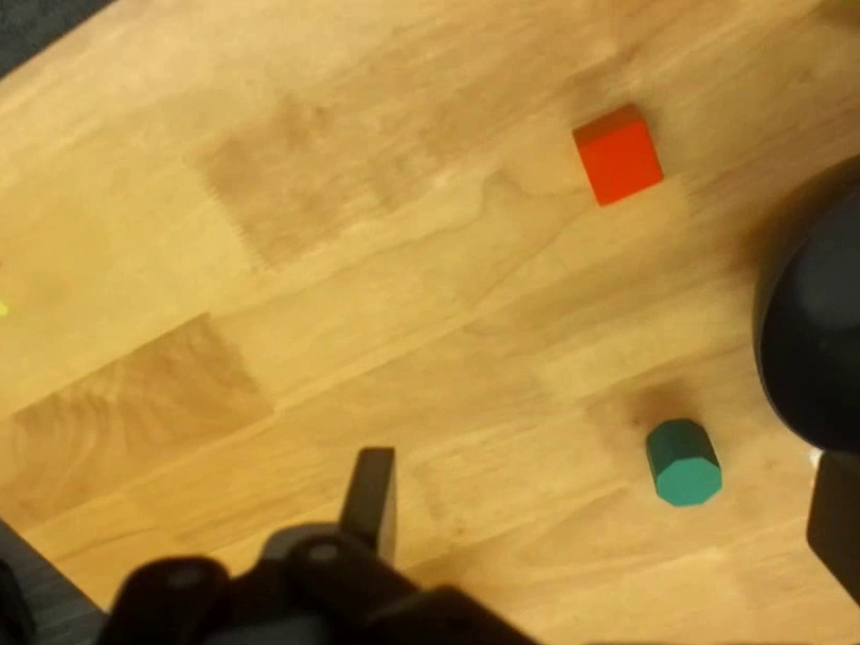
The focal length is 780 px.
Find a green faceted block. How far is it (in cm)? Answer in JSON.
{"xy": [685, 467], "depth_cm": 44.9}
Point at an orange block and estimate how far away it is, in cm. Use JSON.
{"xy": [614, 144], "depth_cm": 36.2}
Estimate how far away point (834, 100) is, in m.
0.375
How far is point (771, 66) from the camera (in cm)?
36.8
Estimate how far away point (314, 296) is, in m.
0.439
